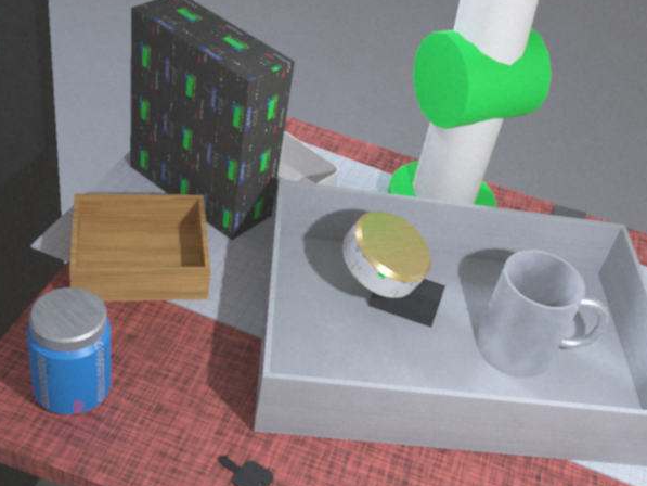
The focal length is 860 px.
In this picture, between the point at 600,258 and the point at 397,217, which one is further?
the point at 600,258

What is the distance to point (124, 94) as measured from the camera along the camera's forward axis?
8.692 ft

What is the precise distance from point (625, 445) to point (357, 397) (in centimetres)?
25.3

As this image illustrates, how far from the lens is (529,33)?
0.849m

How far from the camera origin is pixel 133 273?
816mm

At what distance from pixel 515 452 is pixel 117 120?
79.26 inches

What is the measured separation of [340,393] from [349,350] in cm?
11.9

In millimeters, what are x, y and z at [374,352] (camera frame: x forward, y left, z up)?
(834, -49, -106)

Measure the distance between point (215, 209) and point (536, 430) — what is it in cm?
39.9

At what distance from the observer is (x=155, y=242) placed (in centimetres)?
90.0

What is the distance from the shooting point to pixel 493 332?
824 millimetres

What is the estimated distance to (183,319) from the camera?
32.89 inches

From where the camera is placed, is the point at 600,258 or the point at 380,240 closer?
the point at 380,240

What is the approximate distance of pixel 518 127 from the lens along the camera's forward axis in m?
2.872

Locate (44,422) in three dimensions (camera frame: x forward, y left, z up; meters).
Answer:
(0.729, 0.231, -0.149)

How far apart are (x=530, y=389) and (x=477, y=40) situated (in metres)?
0.343

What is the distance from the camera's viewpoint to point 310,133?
43.15 inches

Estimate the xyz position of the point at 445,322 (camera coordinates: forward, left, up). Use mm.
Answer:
(878, -125, -82)

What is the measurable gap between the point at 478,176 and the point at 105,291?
16.13 inches

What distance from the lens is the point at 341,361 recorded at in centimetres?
81.9
